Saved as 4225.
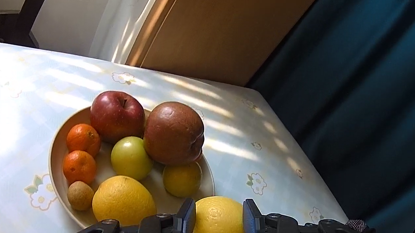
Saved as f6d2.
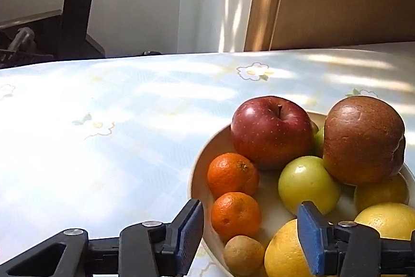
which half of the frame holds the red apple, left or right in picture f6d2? right
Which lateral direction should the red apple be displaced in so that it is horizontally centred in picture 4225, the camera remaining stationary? right
